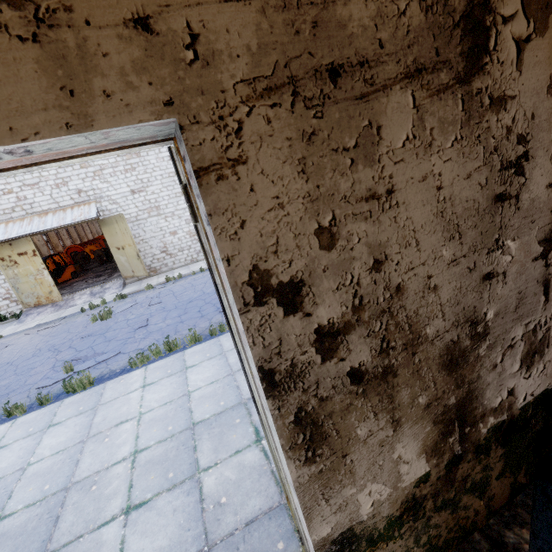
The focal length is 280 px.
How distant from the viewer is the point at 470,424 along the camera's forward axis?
2.24 metres

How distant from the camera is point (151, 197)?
17.7m

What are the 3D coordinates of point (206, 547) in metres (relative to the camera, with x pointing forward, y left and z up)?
(3.19, 0.80, -3.14)

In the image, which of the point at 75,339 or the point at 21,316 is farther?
the point at 21,316

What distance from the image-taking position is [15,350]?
36.7ft

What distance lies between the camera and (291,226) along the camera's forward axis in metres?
1.32

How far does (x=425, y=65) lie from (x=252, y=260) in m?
1.32

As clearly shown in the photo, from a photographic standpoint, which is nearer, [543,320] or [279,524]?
[543,320]

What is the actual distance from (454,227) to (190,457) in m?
4.84

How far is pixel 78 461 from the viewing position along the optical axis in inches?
191

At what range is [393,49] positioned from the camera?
1.32 meters

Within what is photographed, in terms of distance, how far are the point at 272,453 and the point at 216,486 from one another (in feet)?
8.51

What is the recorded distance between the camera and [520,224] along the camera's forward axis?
1.94m

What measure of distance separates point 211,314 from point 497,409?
8439mm

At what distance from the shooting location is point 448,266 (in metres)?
1.76

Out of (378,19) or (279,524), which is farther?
(279,524)

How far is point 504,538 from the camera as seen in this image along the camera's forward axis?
8.48 ft

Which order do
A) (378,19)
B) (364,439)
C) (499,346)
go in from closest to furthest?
(378,19)
(364,439)
(499,346)

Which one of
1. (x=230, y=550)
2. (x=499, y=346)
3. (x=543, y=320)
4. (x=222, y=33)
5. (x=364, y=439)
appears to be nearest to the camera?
(x=222, y=33)

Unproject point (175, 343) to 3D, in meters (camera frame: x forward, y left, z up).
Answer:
(8.25, 3.00, -2.02)

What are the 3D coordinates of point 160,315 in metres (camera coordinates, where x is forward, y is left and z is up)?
(10.88, 4.54, -1.55)

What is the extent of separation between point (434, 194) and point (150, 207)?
18953mm

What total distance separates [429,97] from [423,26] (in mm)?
314
